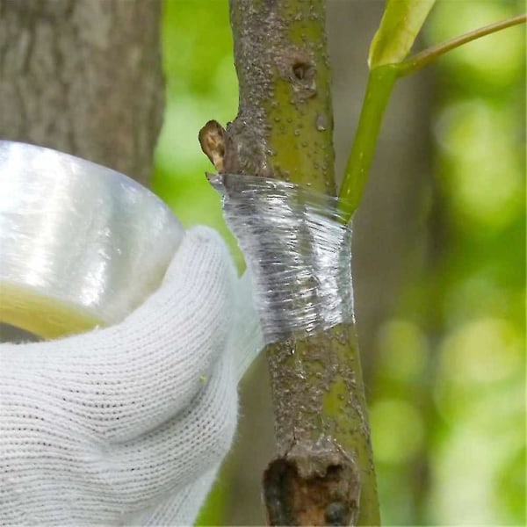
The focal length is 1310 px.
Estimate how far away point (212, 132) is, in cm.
35.2
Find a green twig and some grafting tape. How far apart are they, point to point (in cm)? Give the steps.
Green twig: pixel (380, 102), depth ≈ 36.4 cm
Grafting tape: pixel (292, 253), depth ≈ 37.3 cm
Offset in the image plane ≈ 4.8 cm
Depth offset = 37.3 − 36.4 = 0.9 cm
Straight-line distance = √(offset in the image plane² + depth offset²) = √(4.8² + 0.9²) = 4.9 cm
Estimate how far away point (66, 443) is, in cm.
37.4
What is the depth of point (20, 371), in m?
0.37
